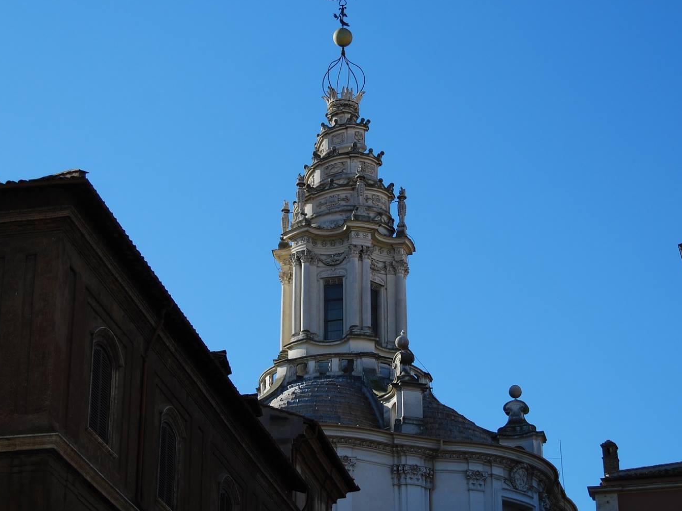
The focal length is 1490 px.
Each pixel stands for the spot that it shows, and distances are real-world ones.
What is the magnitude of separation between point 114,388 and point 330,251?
4360 cm

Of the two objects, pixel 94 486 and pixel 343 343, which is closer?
pixel 94 486

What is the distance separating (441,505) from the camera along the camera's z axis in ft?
192

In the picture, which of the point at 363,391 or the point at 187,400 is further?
the point at 363,391

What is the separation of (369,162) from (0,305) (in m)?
49.6

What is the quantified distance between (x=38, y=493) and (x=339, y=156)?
51376mm

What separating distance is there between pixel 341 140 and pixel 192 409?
45431 millimetres

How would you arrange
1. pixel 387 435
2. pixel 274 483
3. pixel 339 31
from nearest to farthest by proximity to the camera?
pixel 274 483
pixel 387 435
pixel 339 31

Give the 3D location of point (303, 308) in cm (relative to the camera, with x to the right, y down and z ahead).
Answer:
(-165, 235, 6623)

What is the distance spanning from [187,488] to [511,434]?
37.9m

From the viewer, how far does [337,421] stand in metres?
58.7

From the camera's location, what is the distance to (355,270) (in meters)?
66.1

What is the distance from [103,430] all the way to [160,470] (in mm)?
2682

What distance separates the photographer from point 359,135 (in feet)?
238

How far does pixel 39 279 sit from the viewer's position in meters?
22.2

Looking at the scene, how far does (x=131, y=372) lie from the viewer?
24899mm

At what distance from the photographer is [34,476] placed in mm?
20762

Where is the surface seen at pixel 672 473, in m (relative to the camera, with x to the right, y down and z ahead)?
(10.42, 6.87, 46.98)

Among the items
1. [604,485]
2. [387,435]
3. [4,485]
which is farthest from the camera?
[387,435]

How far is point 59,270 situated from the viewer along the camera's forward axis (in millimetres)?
22258

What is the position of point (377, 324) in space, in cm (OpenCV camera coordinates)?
(161, 309, 6663)

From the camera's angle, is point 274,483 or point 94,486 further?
point 274,483

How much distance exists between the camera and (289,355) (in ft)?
215
